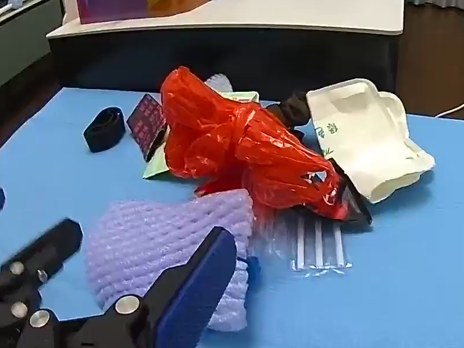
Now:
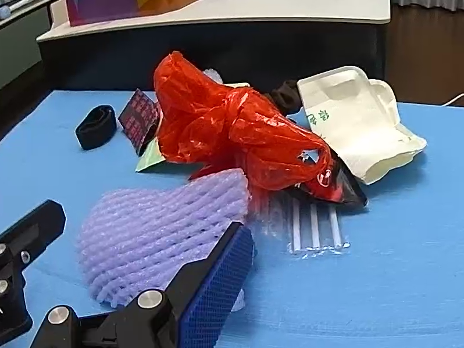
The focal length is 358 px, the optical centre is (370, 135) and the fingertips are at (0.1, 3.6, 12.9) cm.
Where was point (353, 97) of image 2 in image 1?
[362, 111]
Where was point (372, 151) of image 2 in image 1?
[379, 168]
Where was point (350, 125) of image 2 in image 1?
[359, 138]
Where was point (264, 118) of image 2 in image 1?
[271, 139]
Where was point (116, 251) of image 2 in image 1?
[121, 266]
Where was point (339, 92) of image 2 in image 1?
[349, 104]
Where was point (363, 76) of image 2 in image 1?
[373, 88]
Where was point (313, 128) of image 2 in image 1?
[321, 141]
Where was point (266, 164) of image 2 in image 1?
[271, 183]
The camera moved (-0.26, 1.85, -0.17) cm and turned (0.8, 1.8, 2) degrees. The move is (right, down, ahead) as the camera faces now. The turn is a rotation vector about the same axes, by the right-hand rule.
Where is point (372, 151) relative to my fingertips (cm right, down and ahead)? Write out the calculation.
Match in image 1: (379, 168)
Lens distortion: small
With the camera's turn undone = (379, 168) rotated by (-0.8, -1.8, -2) degrees = (369, 173)
Shift in y = 173 - 151 = 22 px
Pixels from centre = 173 - 135 = 38 px
Depth = (focal length * move down - pixels from centre * move ahead) / shift = (358 * 1.85 - 38 * (-0.17)) / 22 = (662.3 - (-6.46)) / 22 = 668.76 / 22 = 30.4 cm
Right of the camera = (x - centre x) * depth / focal length = (372 - 370) * 30.4 / 358 = 0.2 cm
Down from the camera = (y - centre y) * depth / focal length = (151 - 135) * 30.4 / 358 = 1.4 cm
Offset = (right, down, depth) - fingertips = (0.2, 1.4, 30.4) - (0.1, 3.6, 12.9) = (0.1, -2.2, 17.5) cm
Is that point where the fingertips would close? no
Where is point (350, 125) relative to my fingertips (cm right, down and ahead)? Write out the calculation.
Match in image 1: (359, 138)
Lens distortion: small
With the camera's turn undone = (359, 138) rotated by (-0.8, -1.8, -2) degrees = (348, 144)
Shift in y = 144 - 125 = 19 px
Pixels from centre = 144 - 135 = 9 px
Depth = (focal length * move down - pixels from centre * move ahead) / shift = (358 * 1.85 - 9 * (-0.17)) / 19 = (662.3 - (-1.53)) / 19 = 663.83 / 19 = 34.9 cm
Right of the camera = (x - centre x) * depth / focal length = (350 - 370) * 34.9 / 358 = -1.9 cm
Down from the camera = (y - centre y) * depth / focal length = (125 - 135) * 34.9 / 358 = -1.0 cm
Offset = (right, down, depth) - fingertips = (-1.9, -1.0, 34.9) - (0.1, 3.6, 12.9) = (-2.0, -4.6, 22.0) cm
Is that point where the fingertips would close? no
